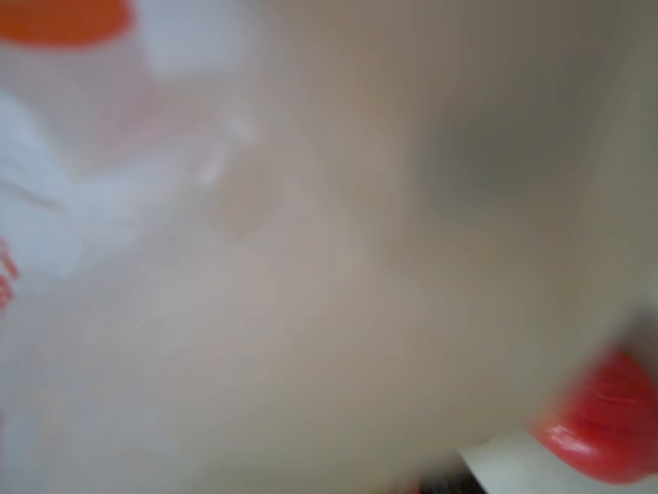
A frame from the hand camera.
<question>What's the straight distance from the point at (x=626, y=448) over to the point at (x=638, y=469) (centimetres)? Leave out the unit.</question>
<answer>0.9</answer>
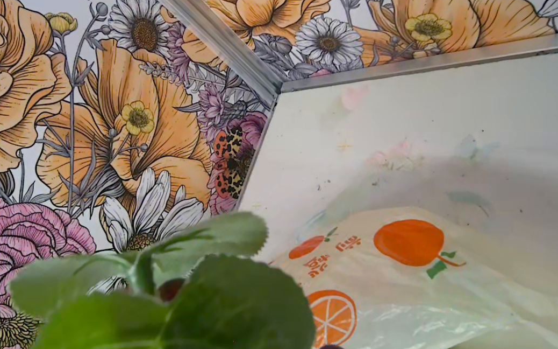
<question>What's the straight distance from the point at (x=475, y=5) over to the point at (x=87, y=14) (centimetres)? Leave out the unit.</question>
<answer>57.4</answer>
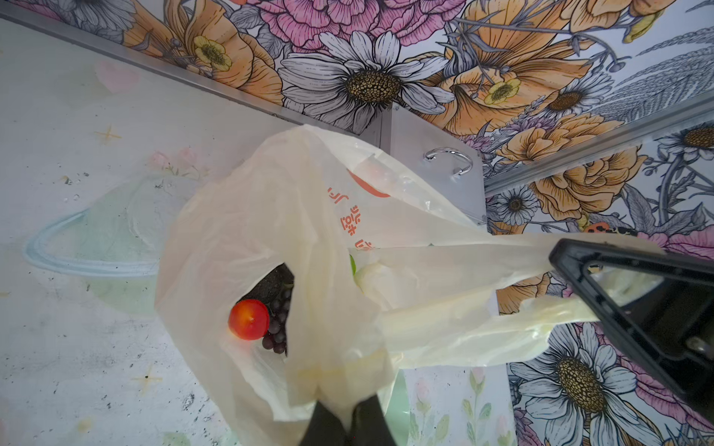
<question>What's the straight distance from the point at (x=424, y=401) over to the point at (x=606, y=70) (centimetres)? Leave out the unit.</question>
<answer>68.1</answer>
